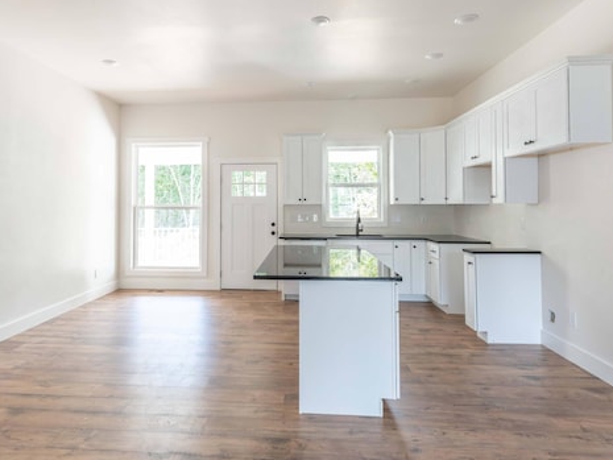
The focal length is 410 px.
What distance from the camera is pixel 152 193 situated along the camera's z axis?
6207 mm

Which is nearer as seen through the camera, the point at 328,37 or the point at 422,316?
the point at 328,37

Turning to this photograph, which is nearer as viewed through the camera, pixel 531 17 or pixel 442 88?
pixel 531 17

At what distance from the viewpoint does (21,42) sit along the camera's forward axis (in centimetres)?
357

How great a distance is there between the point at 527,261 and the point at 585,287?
1.99 feet

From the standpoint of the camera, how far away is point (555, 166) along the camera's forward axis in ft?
12.1

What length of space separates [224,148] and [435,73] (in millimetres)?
3081

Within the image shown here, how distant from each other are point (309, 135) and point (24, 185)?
140 inches

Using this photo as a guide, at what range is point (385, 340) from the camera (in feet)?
8.55

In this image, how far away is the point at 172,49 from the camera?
152 inches

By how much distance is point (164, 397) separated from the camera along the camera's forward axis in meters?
2.78

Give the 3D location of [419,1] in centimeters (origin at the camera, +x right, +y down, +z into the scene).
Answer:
(86, -175, 310)

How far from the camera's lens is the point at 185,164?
6.19 meters

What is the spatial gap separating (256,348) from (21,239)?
262 centimetres

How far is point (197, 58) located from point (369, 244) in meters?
3.14

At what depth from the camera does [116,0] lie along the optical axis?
9.40ft

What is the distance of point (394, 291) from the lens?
263cm

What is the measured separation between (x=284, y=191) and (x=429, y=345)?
288 centimetres

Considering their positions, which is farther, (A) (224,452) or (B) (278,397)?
(B) (278,397)

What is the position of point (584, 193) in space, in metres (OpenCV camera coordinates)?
(2.13, -0.30, 3.35)

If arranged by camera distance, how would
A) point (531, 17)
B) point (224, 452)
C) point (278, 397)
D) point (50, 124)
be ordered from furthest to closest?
point (50, 124) → point (531, 17) → point (278, 397) → point (224, 452)

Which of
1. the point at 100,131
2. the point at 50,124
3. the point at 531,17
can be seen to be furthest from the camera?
the point at 100,131

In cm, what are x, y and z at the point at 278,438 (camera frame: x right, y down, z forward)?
(-16, 113, 236)
